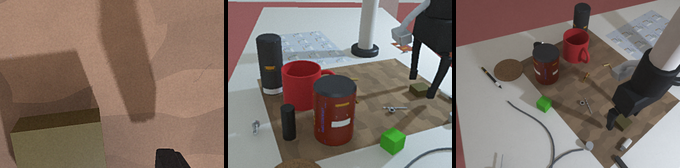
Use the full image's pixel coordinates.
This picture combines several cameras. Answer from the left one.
**Question:** Is the block at 62,164 in excess of 0.2 m from the lens? Format: JSON
**Answer:** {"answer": false}

**Question:** Camera-to-pixel 36,117 range? Measure in m. Format: JSON
**Answer:** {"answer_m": 0.134}

**Question:** Taking 0.05 m as the threshold, is pixel 44,41 beyond it from the camera? Format: JSON
**Answer:** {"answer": true}

**Question:** The block at 62,164 to pixel 44,41, how far? Measure in m. Format: JSON
**Answer:** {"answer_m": 0.050}

**Question:** Give the depth of pixel 156,42 relative to the camera. Measure in m. Format: JSON
**Answer:** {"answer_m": 0.133}

**Question:** distance camera pixel 139,155
Measure in m. Format: JSON
**Answer:** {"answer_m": 0.144}

**Question:** How far back from the lens is pixel 109,56? Measure in m. Format: JSON
**Answer:** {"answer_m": 0.133}

**Question:** Please tell me the depth of pixel 128,114 as seen from the camera. Measure in m. Format: JSON
**Answer:** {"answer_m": 0.139}

